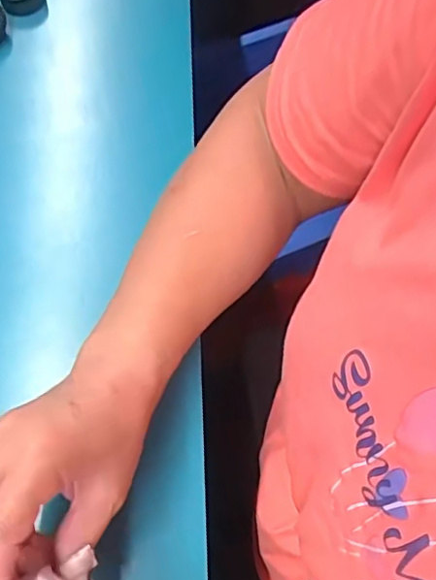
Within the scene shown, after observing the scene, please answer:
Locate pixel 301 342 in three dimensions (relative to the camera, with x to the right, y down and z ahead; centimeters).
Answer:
(4.3, 3.1, 31.3)

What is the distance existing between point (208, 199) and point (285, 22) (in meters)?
0.59

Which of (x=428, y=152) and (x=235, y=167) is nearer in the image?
(x=428, y=152)

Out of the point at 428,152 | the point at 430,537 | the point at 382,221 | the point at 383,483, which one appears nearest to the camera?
the point at 430,537

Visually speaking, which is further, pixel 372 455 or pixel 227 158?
pixel 227 158

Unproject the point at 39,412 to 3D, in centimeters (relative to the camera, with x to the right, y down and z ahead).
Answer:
(-8.5, 5.9, 25.7)

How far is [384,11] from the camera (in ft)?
1.01

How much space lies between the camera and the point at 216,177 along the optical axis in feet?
1.20

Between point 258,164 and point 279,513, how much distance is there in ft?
0.78

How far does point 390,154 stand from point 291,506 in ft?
0.79

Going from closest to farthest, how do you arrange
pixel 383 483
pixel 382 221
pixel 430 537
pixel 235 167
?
1. pixel 430 537
2. pixel 383 483
3. pixel 382 221
4. pixel 235 167

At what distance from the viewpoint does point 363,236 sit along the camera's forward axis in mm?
304

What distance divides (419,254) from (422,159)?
0.04 meters

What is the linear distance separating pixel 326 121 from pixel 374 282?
0.10 m

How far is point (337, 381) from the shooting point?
0.27 metres

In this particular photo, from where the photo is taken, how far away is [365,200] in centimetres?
32.8

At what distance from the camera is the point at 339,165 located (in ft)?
1.11

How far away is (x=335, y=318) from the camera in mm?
288

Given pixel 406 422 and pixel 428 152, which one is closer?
pixel 406 422

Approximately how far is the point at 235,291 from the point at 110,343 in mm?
94

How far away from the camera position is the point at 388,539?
23.4 centimetres

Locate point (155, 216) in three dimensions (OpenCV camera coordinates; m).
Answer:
(-0.040, -0.041, 0.368)

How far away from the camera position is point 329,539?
28.6 centimetres
